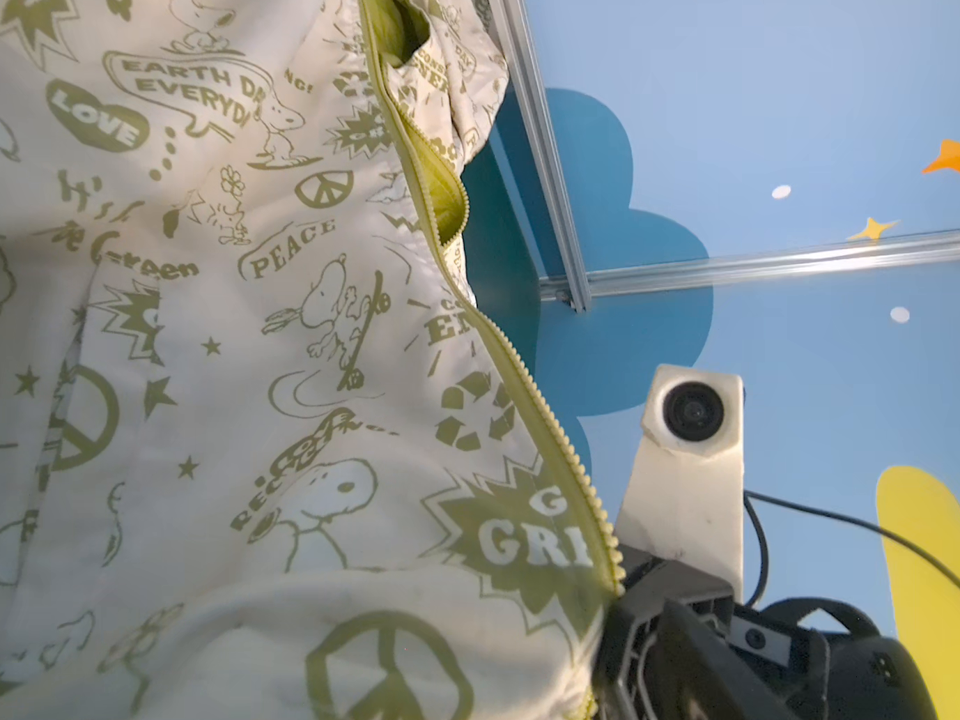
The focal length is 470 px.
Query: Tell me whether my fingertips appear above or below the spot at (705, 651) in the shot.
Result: above
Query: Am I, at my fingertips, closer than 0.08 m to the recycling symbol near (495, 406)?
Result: yes
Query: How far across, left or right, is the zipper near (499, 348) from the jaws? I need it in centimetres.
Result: right 1.2 cm
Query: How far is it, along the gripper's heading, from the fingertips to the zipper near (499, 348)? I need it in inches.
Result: about 2.5 in
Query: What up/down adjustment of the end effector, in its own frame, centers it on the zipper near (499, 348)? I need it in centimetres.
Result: up 2.7 cm
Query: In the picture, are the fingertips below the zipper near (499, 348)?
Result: yes
